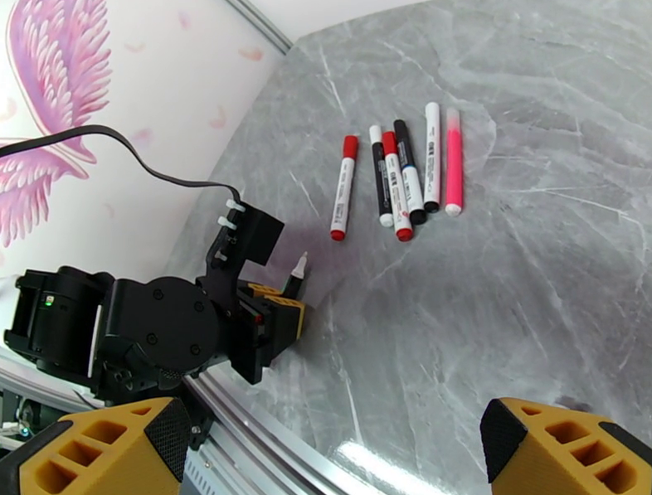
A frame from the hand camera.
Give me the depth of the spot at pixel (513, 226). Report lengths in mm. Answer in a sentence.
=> It's about 272 mm away.
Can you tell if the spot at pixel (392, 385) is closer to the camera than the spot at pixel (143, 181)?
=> Yes.
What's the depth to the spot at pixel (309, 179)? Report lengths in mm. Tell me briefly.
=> About 472 mm.
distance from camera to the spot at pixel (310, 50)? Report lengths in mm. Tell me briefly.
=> Roughly 679 mm from the viewpoint.
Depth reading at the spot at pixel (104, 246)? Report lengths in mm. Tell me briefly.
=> 615 mm from the camera.
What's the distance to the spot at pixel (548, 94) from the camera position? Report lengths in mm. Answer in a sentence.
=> I'd estimate 290 mm.
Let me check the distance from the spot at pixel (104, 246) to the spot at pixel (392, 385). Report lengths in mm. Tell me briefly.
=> Around 626 mm.
